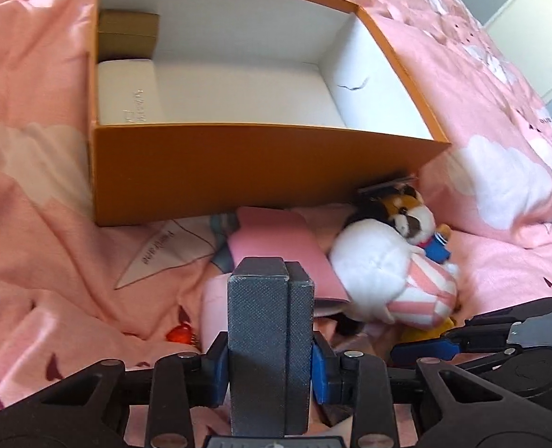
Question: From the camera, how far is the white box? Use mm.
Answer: Roughly 277 mm.

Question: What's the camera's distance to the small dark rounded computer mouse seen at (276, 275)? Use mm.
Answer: Not found.

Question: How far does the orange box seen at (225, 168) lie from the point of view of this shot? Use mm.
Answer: Roughly 230 mm.

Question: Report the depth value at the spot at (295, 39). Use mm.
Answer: Roughly 399 mm.

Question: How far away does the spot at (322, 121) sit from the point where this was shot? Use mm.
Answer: Roughly 412 mm.

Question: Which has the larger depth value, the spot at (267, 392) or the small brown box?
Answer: The small brown box.

